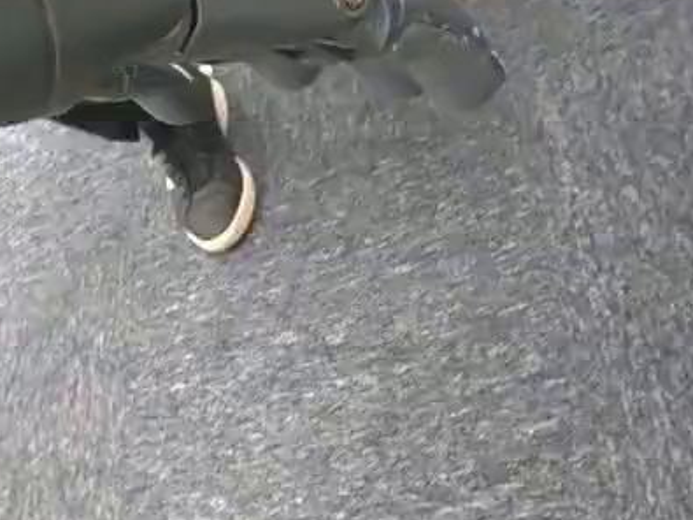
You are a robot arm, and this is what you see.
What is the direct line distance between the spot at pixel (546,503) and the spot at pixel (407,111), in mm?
386 millimetres

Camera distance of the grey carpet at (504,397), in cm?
59 centimetres

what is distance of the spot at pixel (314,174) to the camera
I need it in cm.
77 centimetres

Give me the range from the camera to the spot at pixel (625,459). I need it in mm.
531 millimetres

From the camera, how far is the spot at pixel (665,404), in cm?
53 centimetres

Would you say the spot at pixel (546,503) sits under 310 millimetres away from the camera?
nope

